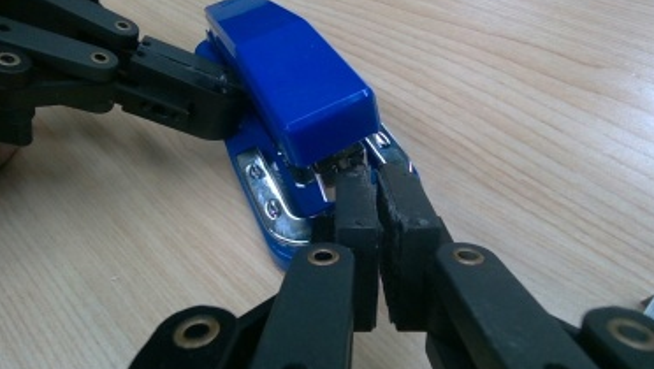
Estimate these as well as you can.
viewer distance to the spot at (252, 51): 10.5 centimetres
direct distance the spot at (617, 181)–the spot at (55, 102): 18.5 centimetres
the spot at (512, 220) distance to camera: 12.8 centimetres
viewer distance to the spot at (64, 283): 14.0 centimetres
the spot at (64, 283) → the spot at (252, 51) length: 10.9 centimetres
